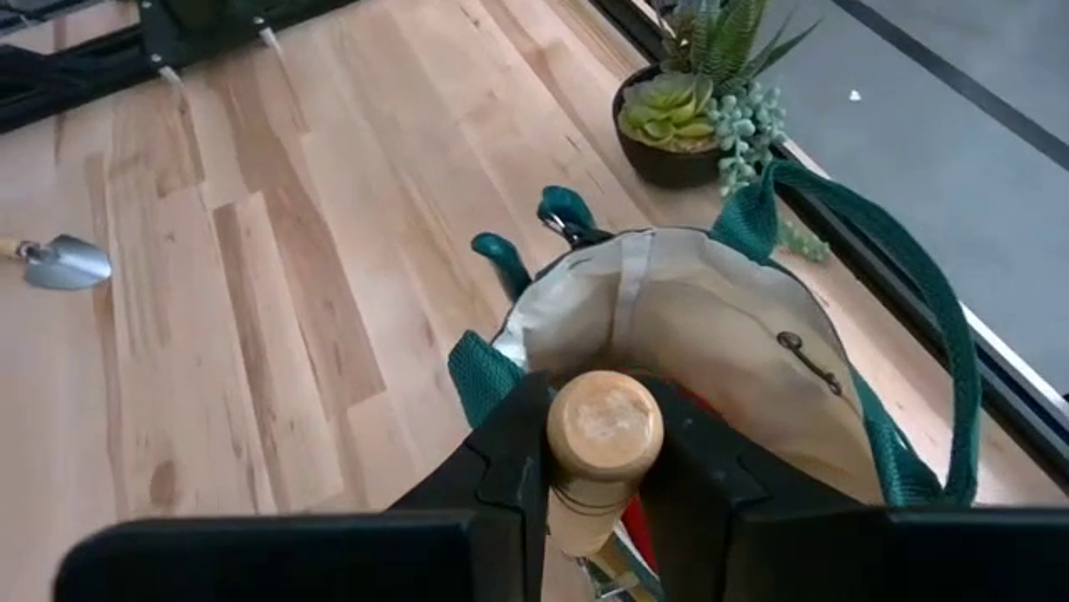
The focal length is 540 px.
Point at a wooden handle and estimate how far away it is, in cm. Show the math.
Position in the image: (603, 425)
Endpoints: (557, 464), (652, 464)
Span in pixels = 652 - 557 = 95 px
Physical span ≈ 1.4 cm
Depth = focal length * physical span / span in pixels = 540 * 1.4 / 95 = 8.0 cm
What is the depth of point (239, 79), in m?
0.545
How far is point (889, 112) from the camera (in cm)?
155.9
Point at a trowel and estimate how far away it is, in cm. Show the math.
Position in the image: (69, 265)
Endpoints: (22, 261), (109, 261)
Span in pixels = 109 - 22 = 87 px
Physical span ≈ 7.1 cm
Depth = focal length * physical span / span in pixels = 540 * 7.1 / 87 = 44.1 cm
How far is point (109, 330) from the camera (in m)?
0.409
